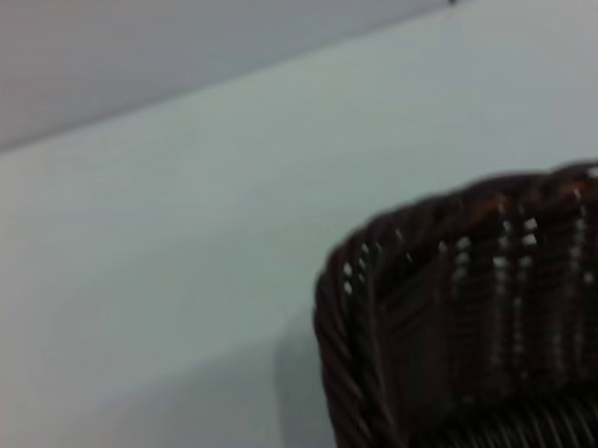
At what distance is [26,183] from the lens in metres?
0.419

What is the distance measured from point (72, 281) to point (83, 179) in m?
0.060

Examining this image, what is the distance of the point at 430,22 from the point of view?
0.468 m

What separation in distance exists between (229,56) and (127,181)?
8.5cm

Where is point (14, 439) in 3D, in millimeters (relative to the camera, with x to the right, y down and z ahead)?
(-120, 91, 344)

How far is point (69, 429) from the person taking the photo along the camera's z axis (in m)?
0.346

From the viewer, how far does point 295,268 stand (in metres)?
0.385

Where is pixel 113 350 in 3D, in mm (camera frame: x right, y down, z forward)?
(-83, 57, 366)

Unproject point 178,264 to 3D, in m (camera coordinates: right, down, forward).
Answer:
(-0.057, 0.019, 0.389)

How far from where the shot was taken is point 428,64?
1.482 ft

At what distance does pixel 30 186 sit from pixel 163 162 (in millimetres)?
69

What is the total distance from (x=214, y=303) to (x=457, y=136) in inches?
5.89

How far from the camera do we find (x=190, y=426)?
1.132ft

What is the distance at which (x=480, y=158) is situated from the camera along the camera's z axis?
1.353 feet

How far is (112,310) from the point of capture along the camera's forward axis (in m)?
0.377

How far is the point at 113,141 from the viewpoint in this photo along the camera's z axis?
432mm

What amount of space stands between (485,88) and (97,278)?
0.220 meters

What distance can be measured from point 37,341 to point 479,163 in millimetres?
226
